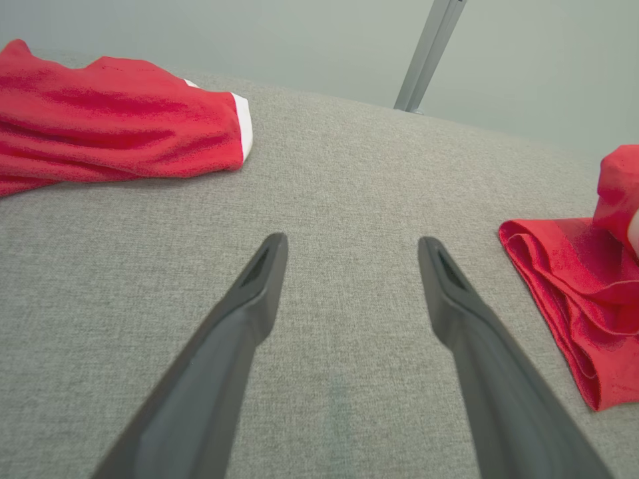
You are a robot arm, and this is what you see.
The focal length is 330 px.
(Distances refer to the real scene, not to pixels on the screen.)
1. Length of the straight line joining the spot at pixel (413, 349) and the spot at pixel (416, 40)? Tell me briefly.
About 62.8 centimetres, straight-line.
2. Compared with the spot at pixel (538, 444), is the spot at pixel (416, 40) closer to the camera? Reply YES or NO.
NO
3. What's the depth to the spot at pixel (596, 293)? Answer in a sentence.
The spot at pixel (596, 293) sits about 19.4 centimetres away.
